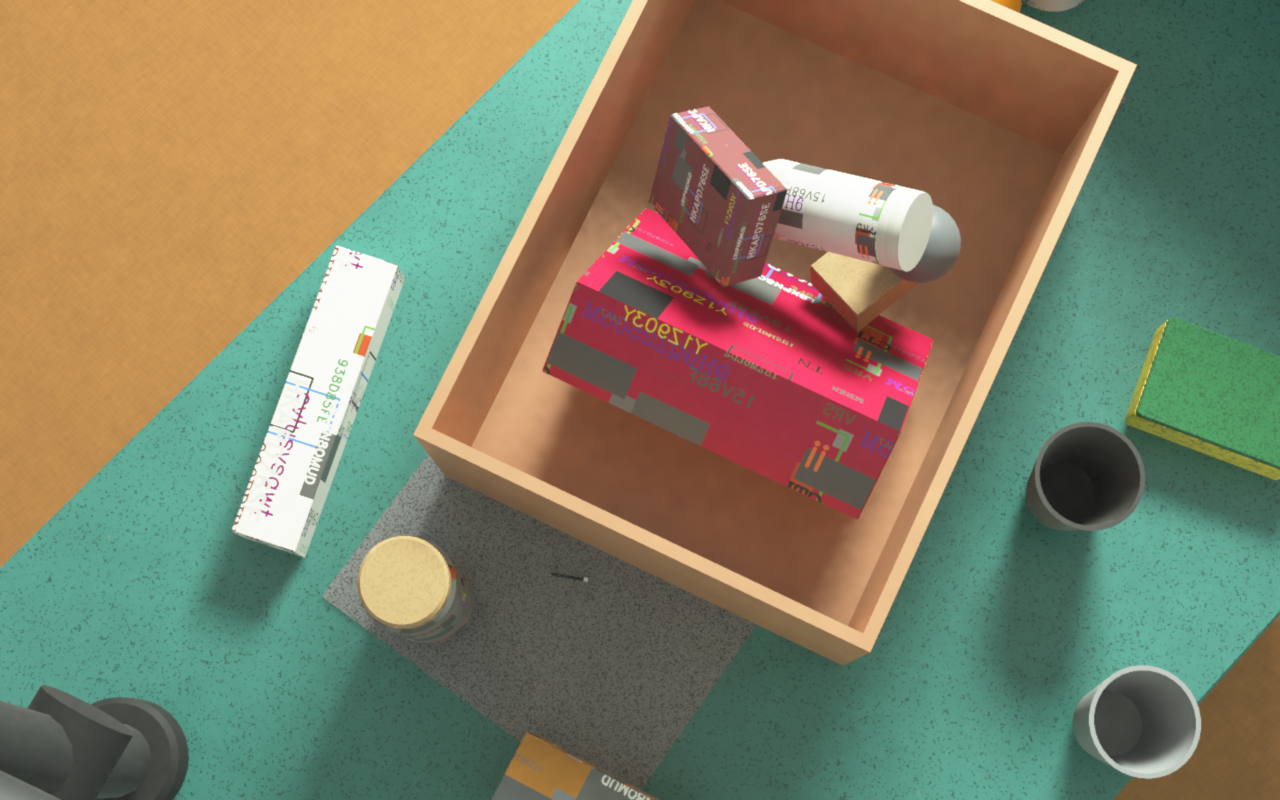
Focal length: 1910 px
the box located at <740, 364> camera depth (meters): 1.15
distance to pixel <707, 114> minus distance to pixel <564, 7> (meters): -1.03
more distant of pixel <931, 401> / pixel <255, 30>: pixel <255, 30>
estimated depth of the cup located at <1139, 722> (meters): 1.27
